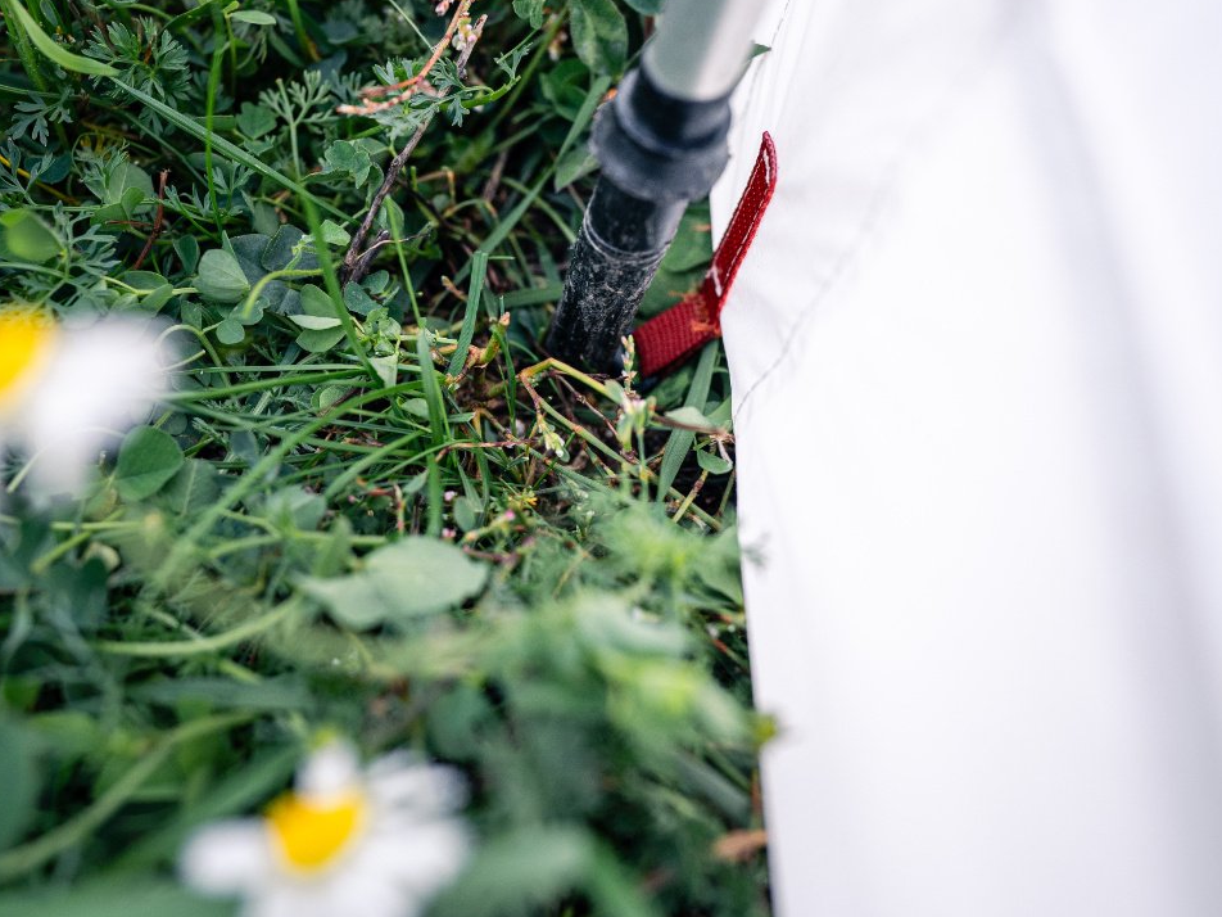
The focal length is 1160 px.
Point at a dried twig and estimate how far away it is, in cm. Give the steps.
Location: (378, 203)
Edge pixels: (340, 280), (430, 114)
Span in the image = √((430 − 340)² + (280 − 114)²) = 189 px
Real span ≈ 3.1 cm
Distance = focal length × real span / span in the image = 1160 × 3.1 / 189 = 19.0 cm
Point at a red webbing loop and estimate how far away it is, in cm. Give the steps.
Location: (719, 278)
Edge pixels: (652, 374), (774, 144)
Span in the image = √((774 − 652)² + (374 − 144)²) = 260 px
Real span ≈ 4.5 cm
Distance = focal length × real span / span in the image = 1160 × 4.5 / 260 = 20.1 cm
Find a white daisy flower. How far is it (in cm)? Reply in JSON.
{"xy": [334, 871], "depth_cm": 11.2}
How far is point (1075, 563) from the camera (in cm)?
11.4
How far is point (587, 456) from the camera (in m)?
0.195
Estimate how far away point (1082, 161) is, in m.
0.113
